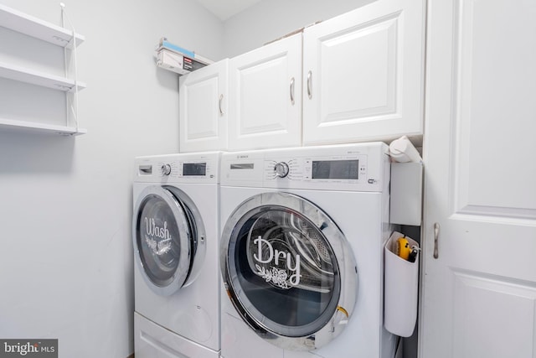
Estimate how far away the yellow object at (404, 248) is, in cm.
89.1
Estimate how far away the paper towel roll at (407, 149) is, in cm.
86.2
